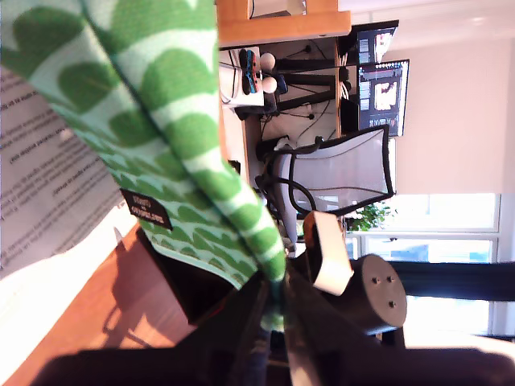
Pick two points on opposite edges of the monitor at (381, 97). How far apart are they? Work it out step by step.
Actual size ≈ 36.4 cm
Edge pixels: (359, 97), (405, 97)
Apparent size = 405 − 359 = 46 px
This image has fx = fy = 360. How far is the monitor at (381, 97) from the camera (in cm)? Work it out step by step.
Depth = focal length × actual size / apparent size = 360 × 36.4 / 46 = 284.9 cm
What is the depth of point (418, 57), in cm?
311.8
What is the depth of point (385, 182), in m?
2.035
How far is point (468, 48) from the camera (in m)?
3.028
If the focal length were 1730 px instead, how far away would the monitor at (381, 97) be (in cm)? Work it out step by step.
Depth = focal length × actual size / apparent size = 1730 × 36.4 / 46 = 1369.0 cm
